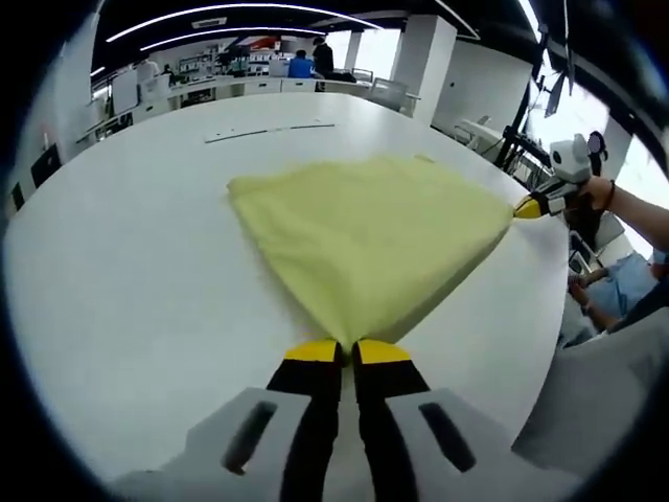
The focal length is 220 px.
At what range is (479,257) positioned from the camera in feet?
0.699

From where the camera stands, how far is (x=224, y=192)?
0.228 m

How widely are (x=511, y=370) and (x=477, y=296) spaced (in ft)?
0.267

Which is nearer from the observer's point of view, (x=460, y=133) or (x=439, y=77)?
(x=460, y=133)

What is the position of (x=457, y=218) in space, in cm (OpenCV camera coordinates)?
(14.4, -3.7, 25.5)

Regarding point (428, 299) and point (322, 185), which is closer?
point (428, 299)

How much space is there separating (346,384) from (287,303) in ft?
0.226

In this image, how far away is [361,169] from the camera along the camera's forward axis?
299mm

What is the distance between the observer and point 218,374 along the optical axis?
0.342 ft

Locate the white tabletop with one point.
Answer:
[124, 272]

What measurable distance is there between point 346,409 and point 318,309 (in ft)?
0.227

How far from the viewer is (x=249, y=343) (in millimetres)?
124

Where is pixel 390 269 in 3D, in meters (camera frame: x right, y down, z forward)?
(0.037, 0.018, 0.172)

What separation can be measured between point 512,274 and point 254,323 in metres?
0.276

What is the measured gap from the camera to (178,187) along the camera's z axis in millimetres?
225

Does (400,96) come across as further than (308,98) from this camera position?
Yes

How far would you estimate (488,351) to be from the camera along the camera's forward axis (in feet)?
0.457

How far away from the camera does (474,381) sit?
4.77 inches

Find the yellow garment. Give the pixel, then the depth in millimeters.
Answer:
(365, 230), 198 millimeters
